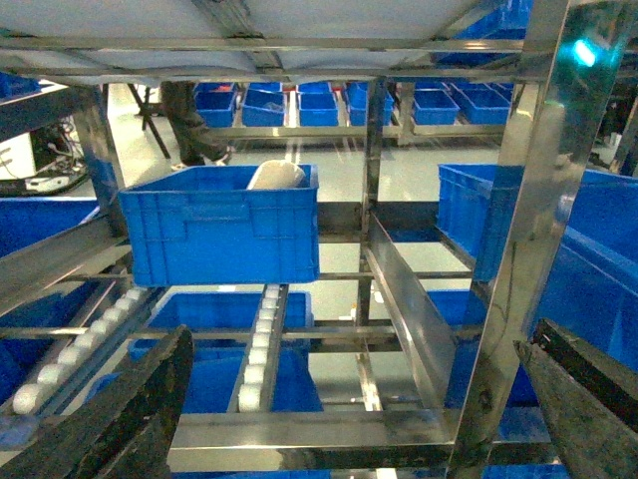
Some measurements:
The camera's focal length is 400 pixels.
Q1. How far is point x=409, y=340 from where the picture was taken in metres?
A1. I'd estimate 0.602 metres.

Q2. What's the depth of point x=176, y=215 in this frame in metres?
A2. The depth is 0.639 metres.

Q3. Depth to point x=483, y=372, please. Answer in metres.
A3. It's 0.328 metres away.

